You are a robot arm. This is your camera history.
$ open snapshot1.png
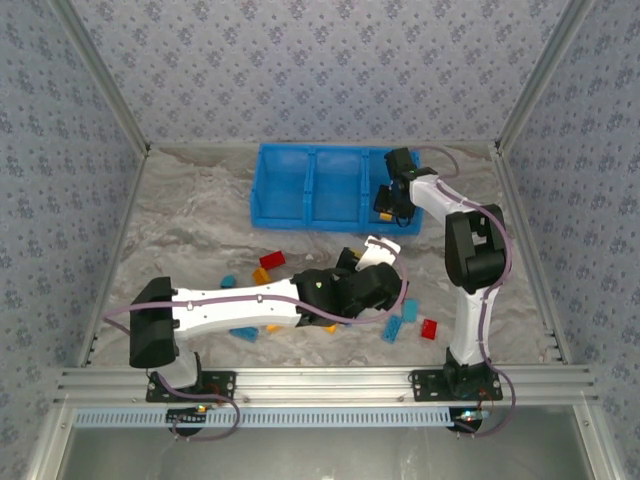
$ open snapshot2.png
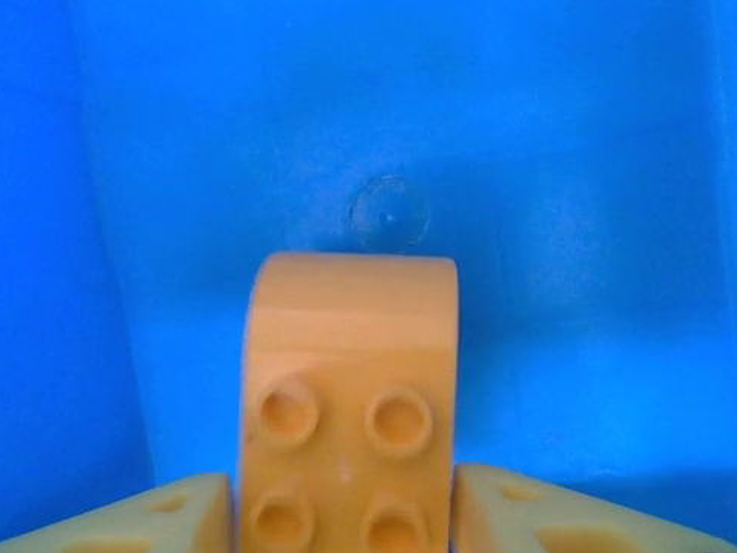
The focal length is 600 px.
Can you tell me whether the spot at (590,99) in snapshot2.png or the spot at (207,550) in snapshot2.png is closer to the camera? The spot at (207,550) in snapshot2.png.
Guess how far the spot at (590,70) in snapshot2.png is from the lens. 11.4 cm.
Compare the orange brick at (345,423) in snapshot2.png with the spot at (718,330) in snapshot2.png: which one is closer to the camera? The orange brick at (345,423) in snapshot2.png.
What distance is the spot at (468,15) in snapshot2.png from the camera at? 11.6 cm.
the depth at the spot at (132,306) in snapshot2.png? 13.2 cm.
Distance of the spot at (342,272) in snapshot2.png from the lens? 9.1 cm.
